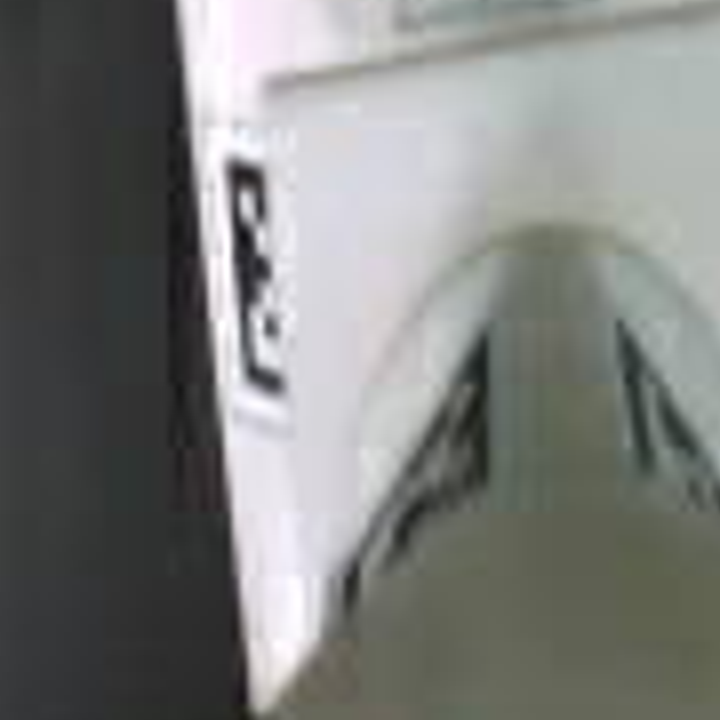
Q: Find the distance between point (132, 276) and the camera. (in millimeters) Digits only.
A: 199
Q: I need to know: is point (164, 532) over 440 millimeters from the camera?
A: No
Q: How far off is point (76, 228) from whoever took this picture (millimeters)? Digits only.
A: 197
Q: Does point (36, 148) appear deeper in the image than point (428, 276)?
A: Yes
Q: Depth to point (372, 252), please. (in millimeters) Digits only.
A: 139
